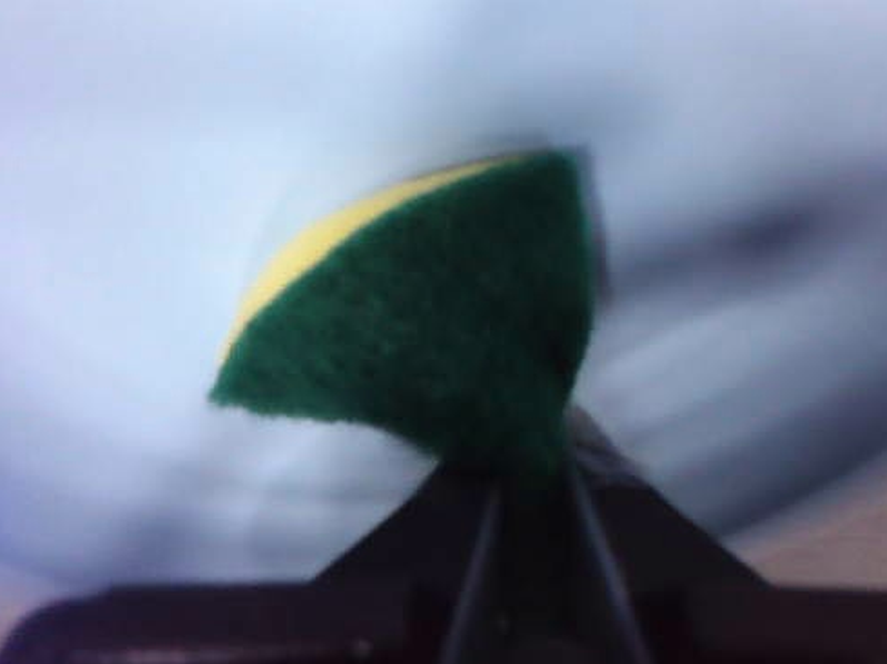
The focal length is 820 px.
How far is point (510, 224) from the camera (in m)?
0.150
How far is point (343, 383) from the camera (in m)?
0.140
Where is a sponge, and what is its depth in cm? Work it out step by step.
Pixel: (423, 316)
Endpoints: (386, 430), (451, 169)
Apparent span = sqrt((451 - 386)^2 + (430 - 169)^2) = 269 px
Real span ≈ 4.9 cm
Depth = focal length * real span / apparent span = 820 * 4.9 / 269 = 14.9 cm
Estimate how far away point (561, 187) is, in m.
0.154
